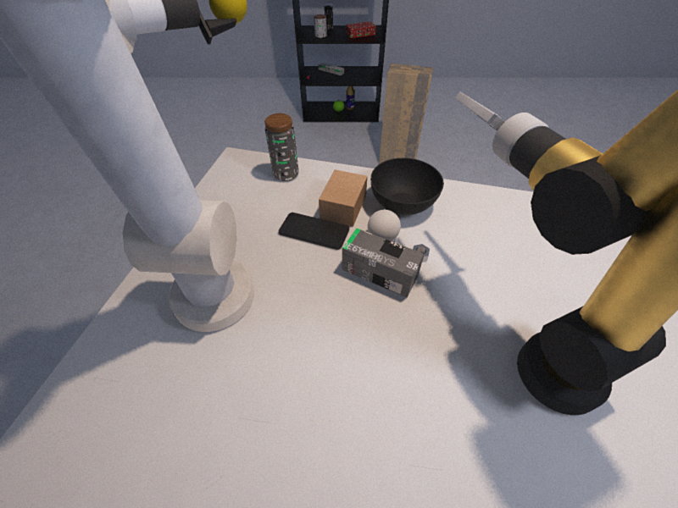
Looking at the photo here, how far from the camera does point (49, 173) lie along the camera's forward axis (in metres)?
2.234

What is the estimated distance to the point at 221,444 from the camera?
0.504 metres

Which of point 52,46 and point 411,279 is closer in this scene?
point 52,46

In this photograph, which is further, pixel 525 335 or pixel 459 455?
pixel 525 335

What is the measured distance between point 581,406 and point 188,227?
1.937ft

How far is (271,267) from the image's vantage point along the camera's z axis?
2.309 feet

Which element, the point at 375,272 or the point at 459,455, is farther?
the point at 375,272

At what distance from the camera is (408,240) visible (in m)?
0.747

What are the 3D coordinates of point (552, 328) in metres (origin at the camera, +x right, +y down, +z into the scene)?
(0.280, 0.098, 0.472)

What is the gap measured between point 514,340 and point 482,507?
0.254 meters

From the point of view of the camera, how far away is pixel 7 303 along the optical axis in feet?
5.335

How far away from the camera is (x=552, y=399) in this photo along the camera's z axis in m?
0.509

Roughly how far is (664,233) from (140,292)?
753 mm

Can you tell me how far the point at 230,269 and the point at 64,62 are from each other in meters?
0.415

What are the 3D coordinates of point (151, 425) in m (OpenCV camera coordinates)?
(-0.272, 0.248, 0.520)

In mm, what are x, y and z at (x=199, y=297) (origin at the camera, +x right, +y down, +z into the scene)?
(-226, 71, 583)

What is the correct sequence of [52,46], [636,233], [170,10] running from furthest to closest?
[170,10], [636,233], [52,46]

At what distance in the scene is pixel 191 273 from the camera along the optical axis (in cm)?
51.6

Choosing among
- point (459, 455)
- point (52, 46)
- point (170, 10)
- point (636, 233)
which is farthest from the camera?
point (170, 10)

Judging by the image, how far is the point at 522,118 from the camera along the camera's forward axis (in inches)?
17.83

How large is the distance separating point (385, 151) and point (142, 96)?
195.5 centimetres

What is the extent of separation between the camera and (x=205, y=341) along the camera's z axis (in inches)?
23.76

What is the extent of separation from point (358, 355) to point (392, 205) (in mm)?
313
